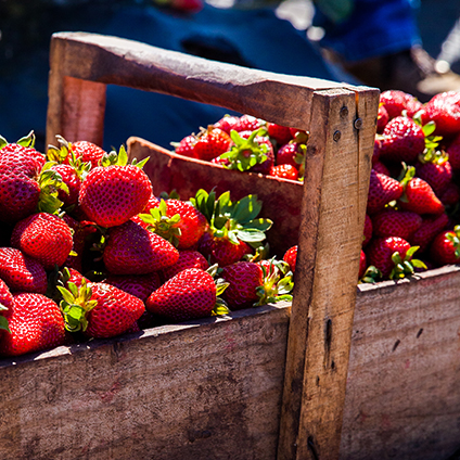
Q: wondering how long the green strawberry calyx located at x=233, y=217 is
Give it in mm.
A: 48
